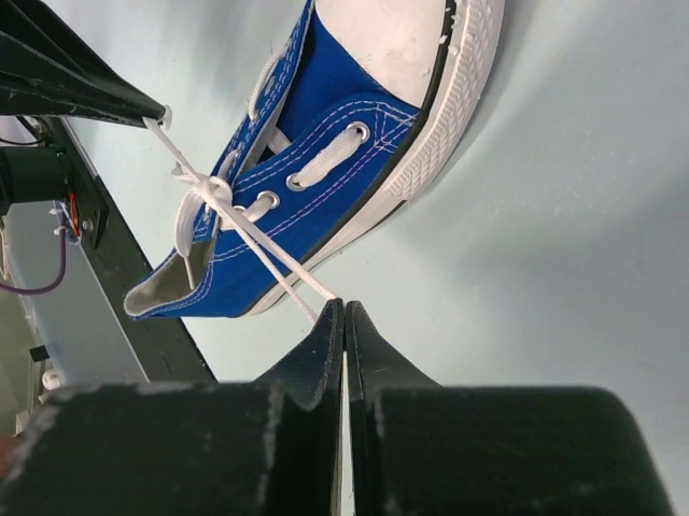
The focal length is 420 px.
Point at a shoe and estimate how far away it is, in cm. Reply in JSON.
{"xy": [364, 104], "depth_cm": 15.9}
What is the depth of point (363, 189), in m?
0.185
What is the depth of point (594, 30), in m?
0.142
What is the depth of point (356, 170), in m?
0.178
